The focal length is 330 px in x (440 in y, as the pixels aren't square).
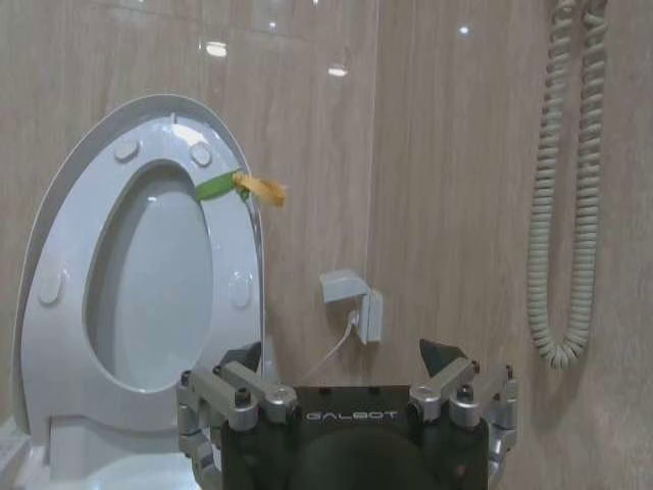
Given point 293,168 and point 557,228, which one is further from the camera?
point 293,168

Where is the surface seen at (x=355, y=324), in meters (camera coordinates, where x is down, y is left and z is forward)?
(0.149, -0.070, 0.904)

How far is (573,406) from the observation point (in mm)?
327

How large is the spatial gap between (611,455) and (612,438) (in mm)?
12

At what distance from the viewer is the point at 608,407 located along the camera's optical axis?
11.65 inches

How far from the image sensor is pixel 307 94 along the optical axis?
3.038ft

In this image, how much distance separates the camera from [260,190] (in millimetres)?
578

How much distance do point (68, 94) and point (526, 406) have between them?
3.522 feet

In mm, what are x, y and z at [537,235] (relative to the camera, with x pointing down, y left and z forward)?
(-12, -203, 322)

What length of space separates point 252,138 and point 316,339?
0.472 metres

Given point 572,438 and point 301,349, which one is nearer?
point 572,438

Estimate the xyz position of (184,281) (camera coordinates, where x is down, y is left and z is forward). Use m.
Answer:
(0.043, 0.277, 0.625)

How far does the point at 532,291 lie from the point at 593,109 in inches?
5.71

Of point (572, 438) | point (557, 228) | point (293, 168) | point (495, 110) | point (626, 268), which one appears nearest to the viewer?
point (626, 268)

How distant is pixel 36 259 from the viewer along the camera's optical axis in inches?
20.90

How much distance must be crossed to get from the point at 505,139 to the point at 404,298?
35.2cm

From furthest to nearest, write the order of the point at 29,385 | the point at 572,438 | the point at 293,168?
1. the point at 293,168
2. the point at 29,385
3. the point at 572,438

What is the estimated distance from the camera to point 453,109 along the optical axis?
555mm

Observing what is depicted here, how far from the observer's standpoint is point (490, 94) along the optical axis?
466mm

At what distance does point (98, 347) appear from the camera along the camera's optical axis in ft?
1.825

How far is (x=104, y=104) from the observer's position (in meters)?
0.832

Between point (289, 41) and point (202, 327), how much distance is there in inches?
24.36

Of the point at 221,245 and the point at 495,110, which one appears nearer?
the point at 495,110
